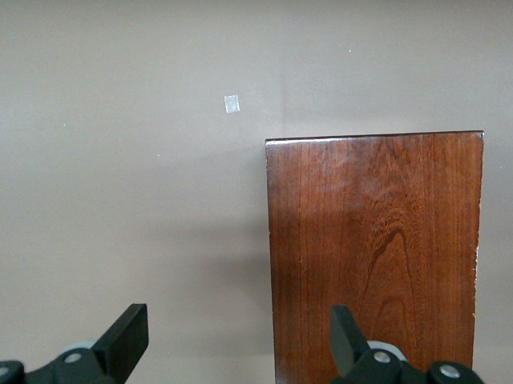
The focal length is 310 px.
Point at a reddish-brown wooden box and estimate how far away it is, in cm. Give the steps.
Pixel: (377, 256)
Endpoints: (271, 263), (476, 253)
Size in pixels = sqrt((476 - 271)^2 + (263 - 253)^2) = 205 px
Physical size: about 25.2 cm
Depth = focal length * physical size / size in pixels = 310 * 25.2 / 205 = 38.1 cm
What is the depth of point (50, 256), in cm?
59.8
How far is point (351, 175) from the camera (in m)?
0.37
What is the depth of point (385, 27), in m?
0.54
